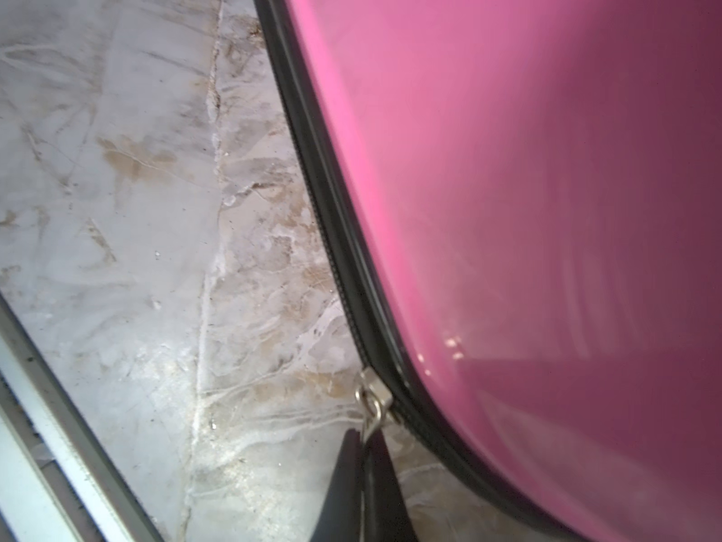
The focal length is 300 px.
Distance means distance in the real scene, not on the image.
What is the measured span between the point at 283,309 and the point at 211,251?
61 millimetres

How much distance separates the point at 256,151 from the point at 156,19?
0.493 feet

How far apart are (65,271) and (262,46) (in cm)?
21.3

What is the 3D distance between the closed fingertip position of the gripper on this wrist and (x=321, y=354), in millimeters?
96

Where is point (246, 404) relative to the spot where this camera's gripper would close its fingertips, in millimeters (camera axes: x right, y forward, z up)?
(-68, 82, -22)

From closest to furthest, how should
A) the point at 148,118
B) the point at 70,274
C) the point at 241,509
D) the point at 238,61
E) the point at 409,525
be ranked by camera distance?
the point at 409,525 → the point at 241,509 → the point at 70,274 → the point at 148,118 → the point at 238,61

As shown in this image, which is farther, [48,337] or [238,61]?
[238,61]

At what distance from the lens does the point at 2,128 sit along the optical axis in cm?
21.7

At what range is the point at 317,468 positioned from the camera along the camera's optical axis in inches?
6.72

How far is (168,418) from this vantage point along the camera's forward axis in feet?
0.569

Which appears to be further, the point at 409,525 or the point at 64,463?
the point at 64,463

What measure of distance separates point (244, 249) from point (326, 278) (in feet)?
0.188

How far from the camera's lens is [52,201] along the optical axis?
20.4cm

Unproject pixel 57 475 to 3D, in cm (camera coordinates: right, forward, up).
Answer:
(-16.2, 16.4, -10.2)

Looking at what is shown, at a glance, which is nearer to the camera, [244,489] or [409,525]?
[409,525]

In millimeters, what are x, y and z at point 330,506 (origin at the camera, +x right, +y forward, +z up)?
(-7, 65, -47)

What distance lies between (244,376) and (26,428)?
0.118m

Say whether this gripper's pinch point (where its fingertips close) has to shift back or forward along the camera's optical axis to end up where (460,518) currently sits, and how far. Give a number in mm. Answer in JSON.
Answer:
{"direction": "forward", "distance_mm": 73}

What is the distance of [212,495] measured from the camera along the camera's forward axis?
16.5 cm

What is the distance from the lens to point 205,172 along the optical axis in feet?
0.713

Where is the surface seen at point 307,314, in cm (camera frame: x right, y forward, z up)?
(-3.4, 19.4, -2.6)

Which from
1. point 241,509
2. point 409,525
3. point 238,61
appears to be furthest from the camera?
point 238,61

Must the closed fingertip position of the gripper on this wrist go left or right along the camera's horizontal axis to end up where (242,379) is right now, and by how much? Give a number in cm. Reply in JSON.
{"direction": "left", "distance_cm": 7.2}

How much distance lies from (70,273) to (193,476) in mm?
140

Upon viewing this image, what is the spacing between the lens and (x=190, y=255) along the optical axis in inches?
7.87

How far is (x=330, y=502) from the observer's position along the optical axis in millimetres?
66

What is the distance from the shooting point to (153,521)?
0.160 m
